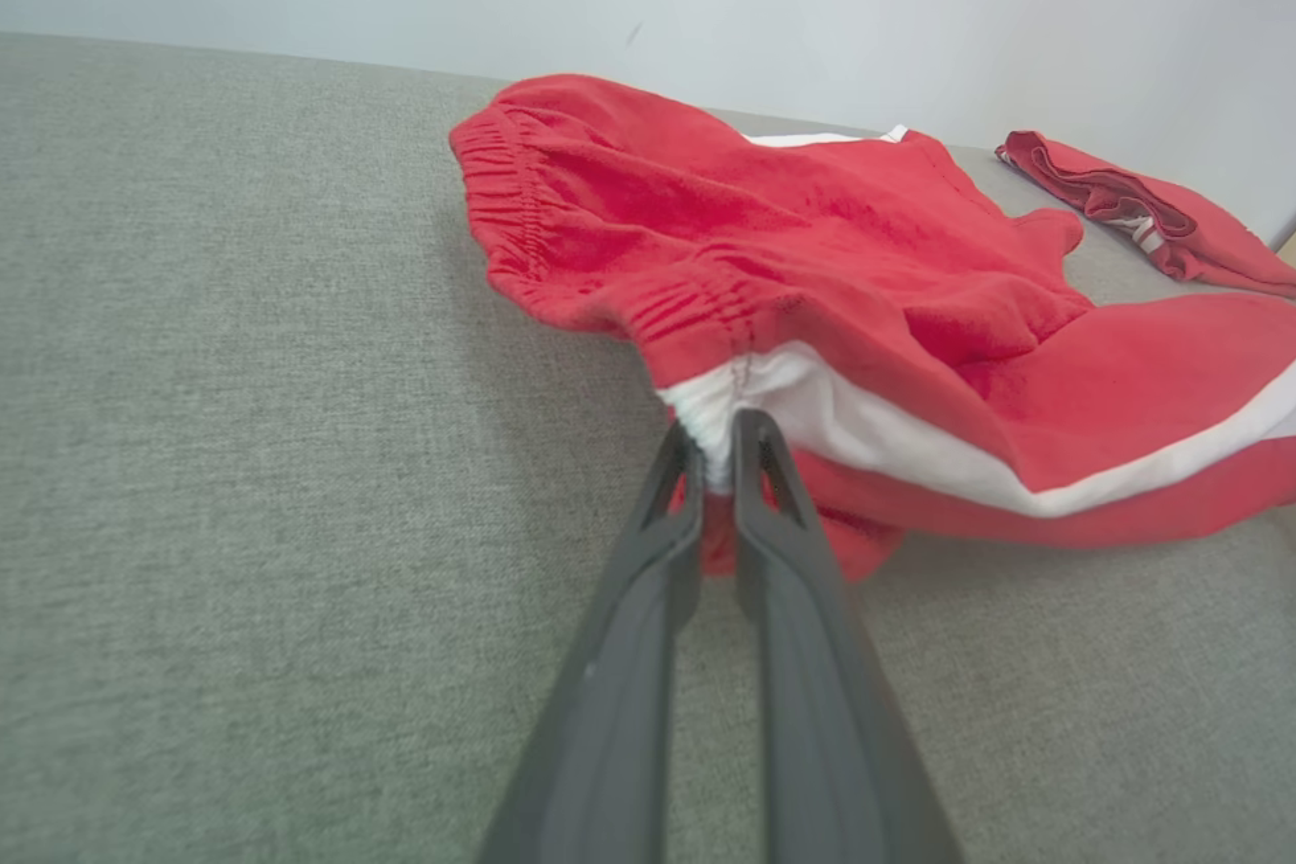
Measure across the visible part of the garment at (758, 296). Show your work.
Physical span: about 27.7 cm
Opposite edges: (460, 160), (1242, 517)
Apparent span = sqrt((1242 - 460)^2 + (517 - 160)^2) = 860 px
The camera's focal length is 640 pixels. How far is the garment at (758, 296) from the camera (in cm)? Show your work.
Depth = focal length * physical span / apparent span = 640 * 27.7 / 860 = 20.6 cm
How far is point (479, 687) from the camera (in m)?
0.129
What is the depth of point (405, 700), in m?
0.124
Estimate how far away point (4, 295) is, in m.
0.154
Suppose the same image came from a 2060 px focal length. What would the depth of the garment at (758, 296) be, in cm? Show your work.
Depth = focal length * physical span / apparent span = 2060 * 27.7 / 860 = 66.4 cm
